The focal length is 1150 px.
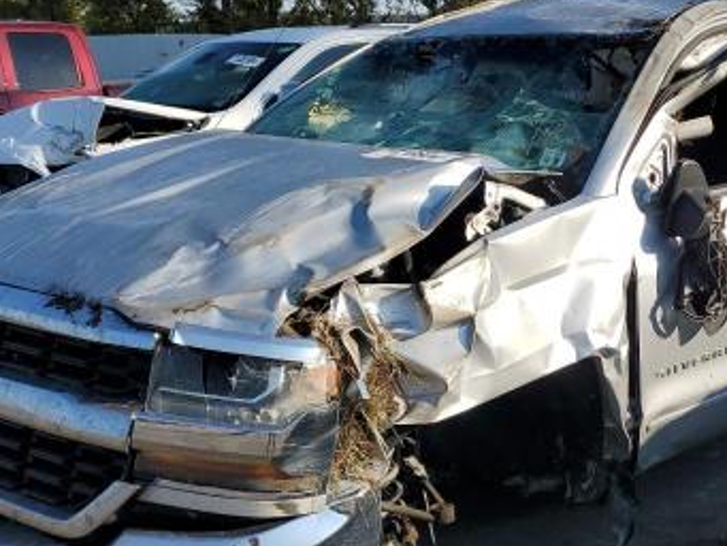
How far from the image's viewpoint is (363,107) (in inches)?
173

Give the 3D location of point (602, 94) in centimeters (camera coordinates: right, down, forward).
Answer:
(80, -60, 382)

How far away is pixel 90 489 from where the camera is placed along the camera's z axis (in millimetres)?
2807

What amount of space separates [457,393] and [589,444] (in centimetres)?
70

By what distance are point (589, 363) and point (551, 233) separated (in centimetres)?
42

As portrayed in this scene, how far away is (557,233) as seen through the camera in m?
3.23

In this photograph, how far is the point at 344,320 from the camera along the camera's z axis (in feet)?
9.08

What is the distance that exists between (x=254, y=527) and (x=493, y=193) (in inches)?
47.0

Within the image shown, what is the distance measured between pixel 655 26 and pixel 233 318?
207cm

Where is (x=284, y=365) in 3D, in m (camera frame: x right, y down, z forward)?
(-0.18, 0.21, 2.64)

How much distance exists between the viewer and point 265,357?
8.60 feet

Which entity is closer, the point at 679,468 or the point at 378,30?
the point at 679,468

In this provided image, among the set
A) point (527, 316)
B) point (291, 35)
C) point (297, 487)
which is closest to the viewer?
point (297, 487)

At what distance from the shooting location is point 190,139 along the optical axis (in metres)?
4.17

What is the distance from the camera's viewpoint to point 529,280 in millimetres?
3175

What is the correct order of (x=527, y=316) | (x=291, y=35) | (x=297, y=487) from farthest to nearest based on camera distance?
(x=291, y=35) > (x=527, y=316) > (x=297, y=487)

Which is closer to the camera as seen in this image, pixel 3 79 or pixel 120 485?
pixel 120 485

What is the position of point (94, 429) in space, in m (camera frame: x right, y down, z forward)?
(-0.62, 0.36, 2.71)

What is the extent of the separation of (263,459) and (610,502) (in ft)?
4.89

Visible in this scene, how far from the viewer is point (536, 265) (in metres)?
3.18

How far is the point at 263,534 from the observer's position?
2632mm

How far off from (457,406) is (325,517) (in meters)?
0.51

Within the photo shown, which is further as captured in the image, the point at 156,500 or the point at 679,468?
the point at 679,468
